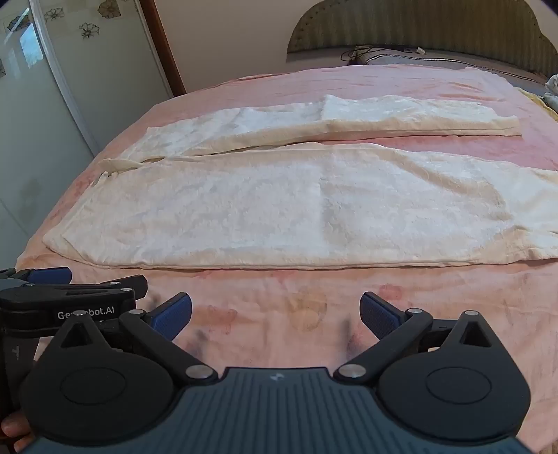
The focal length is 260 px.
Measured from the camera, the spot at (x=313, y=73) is 64.2 centimetres away.
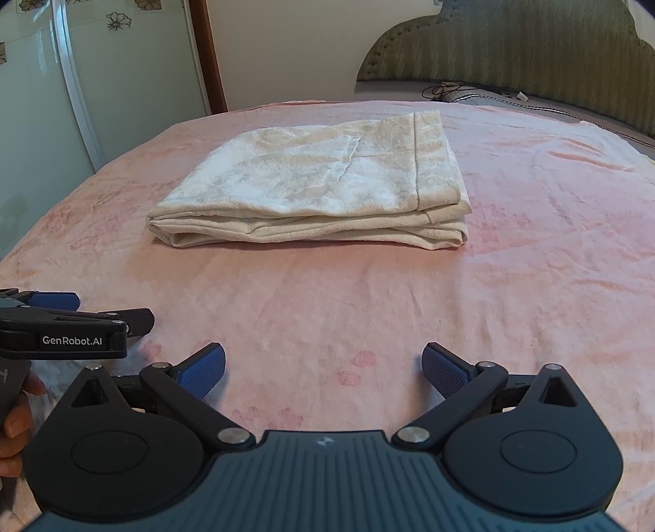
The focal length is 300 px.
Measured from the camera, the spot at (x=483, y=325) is 16.7 centimetres away.
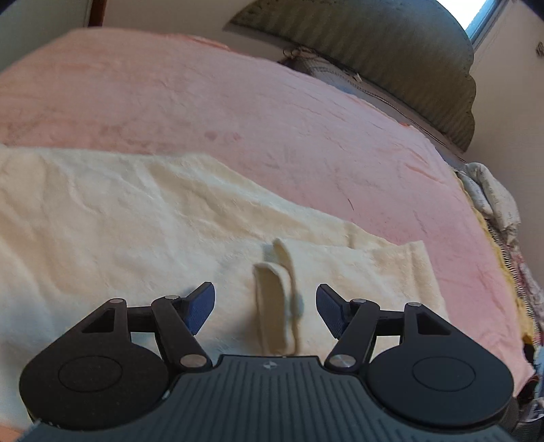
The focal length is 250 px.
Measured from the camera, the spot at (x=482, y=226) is 63.8 centimetres away.
